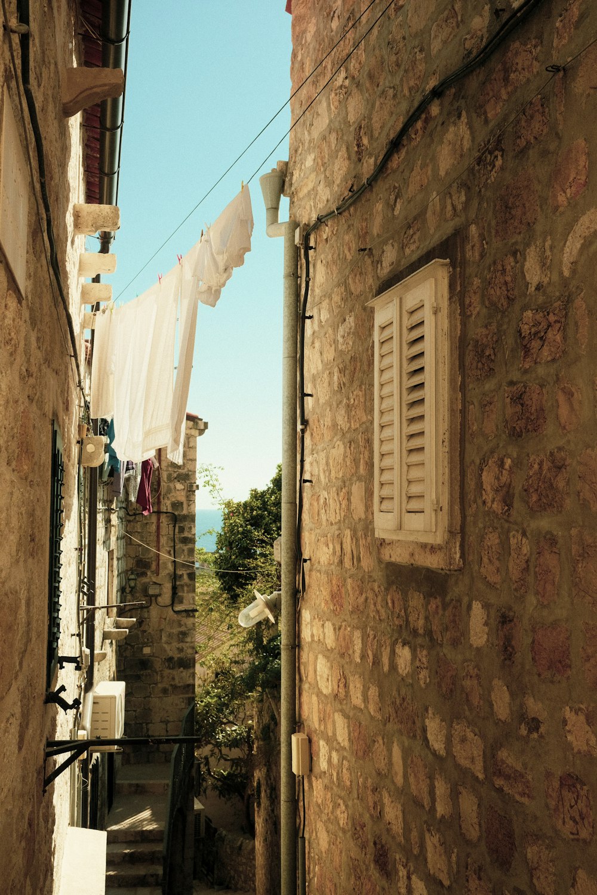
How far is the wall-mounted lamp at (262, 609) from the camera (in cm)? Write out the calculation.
Edges: (242, 610), (280, 610)
Real size ≈ 27.4 cm
Size in the image = 280 - 242 = 38 px
Focal length ≈ 790 px
Depth = focal length × real size / size in the image = 790 × 27.4 / 38 = 569.6 cm
